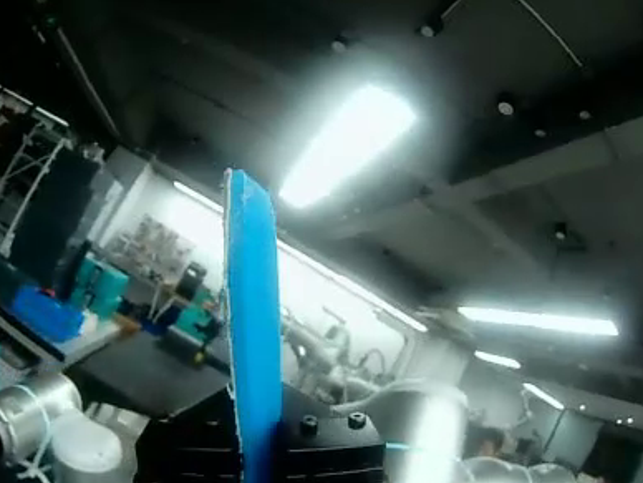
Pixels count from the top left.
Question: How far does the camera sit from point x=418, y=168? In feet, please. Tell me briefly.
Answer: Looks like 11.1 feet.

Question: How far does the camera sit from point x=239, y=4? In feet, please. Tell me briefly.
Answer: Looks like 7.8 feet.

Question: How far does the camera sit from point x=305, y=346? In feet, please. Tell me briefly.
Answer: Looks like 4.6 feet.

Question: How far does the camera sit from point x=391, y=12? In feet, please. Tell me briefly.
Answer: Looks like 6.5 feet.

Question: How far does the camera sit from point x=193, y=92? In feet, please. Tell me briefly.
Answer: Looks like 12.5 feet.

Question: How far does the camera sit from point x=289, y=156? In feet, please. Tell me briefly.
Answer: Looks like 13.9 feet.

